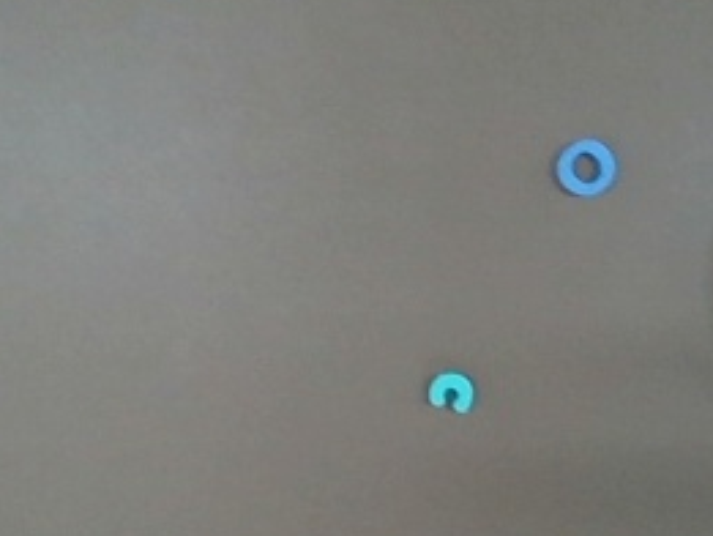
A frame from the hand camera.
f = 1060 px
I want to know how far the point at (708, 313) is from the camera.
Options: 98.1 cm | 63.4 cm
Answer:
63.4 cm
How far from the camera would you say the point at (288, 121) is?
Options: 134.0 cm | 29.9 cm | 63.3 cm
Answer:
63.3 cm
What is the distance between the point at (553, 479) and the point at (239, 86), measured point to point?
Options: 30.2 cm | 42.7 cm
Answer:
30.2 cm
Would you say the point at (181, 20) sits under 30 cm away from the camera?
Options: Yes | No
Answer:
No
